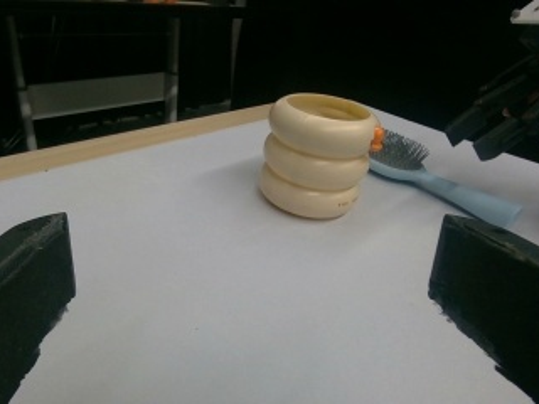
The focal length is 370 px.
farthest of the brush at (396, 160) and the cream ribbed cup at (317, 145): the brush
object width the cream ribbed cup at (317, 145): 10 cm
